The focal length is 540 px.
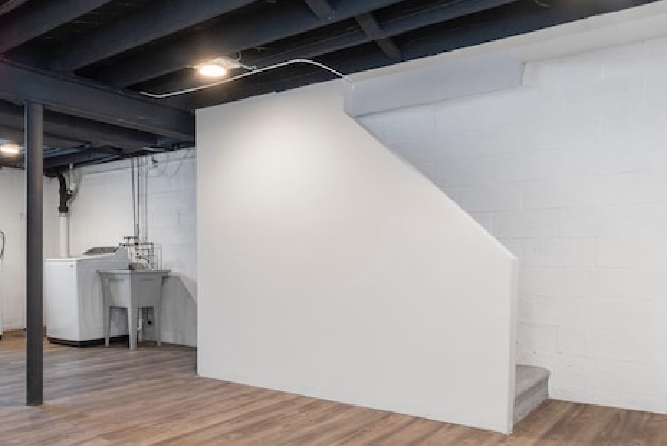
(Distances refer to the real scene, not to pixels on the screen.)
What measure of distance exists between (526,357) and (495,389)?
852 mm

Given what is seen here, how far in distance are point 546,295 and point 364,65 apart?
6.67 feet

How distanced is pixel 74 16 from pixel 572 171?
127 inches

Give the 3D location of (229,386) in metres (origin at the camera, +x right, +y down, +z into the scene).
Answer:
(-0.80, 1.25, 4.11)

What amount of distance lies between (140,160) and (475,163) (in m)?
4.23

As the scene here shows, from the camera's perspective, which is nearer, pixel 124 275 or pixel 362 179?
pixel 362 179

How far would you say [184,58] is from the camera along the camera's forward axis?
11.7 ft

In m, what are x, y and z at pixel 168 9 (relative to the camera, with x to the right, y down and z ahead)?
(-0.93, -1.21, 3.00)

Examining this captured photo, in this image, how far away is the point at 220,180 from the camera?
4397 mm

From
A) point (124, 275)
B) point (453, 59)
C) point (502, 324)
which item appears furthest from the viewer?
point (124, 275)

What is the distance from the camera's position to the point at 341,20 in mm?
3135

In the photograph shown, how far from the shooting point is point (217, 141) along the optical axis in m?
4.43

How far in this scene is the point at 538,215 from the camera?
3.90 meters

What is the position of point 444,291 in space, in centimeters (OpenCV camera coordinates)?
(67, 42, 339)

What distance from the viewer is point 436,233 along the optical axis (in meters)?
3.44

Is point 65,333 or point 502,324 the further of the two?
point 65,333

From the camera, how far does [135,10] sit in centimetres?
314

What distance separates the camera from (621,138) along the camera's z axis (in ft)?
11.9

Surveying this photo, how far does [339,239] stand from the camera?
3.81 metres

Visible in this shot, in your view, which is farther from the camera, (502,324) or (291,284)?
(291,284)

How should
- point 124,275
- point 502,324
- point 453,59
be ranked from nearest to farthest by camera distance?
1. point 502,324
2. point 453,59
3. point 124,275

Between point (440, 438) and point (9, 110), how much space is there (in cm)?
403

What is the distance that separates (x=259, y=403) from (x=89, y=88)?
259cm
